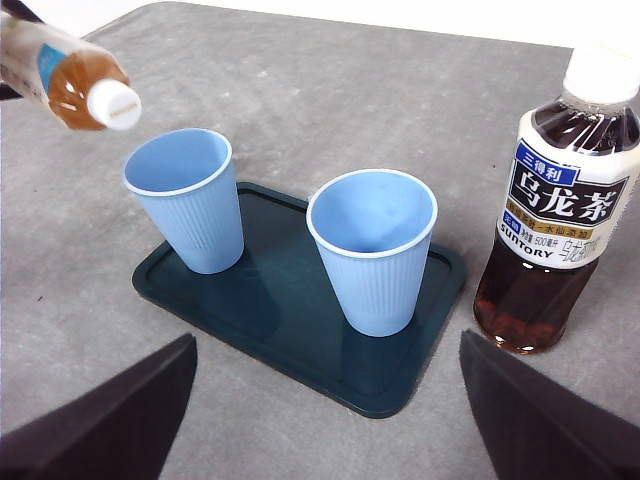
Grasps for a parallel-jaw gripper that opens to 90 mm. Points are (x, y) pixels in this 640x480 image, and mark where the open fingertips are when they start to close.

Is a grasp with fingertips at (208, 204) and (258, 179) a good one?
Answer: No

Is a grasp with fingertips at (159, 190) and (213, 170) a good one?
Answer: No

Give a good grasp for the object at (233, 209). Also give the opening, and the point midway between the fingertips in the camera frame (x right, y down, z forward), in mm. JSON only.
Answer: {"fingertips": [[134, 209], [242, 168]], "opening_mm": 90, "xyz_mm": [-111, -40, 363]}

